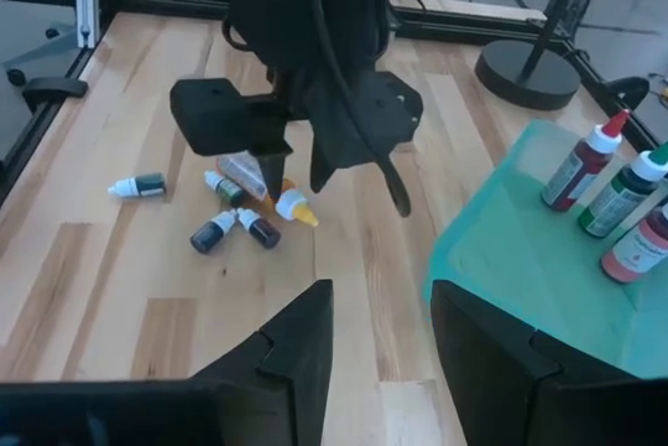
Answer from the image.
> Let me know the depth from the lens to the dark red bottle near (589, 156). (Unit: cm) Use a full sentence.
The dark red bottle near (589, 156) has a depth from the camera of 38.8 centimeters.
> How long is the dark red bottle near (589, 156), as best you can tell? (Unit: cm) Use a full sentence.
The object referred to as the dark red bottle near (589, 156) is roughly 11.7 centimeters long.
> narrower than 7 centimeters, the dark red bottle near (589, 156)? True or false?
true
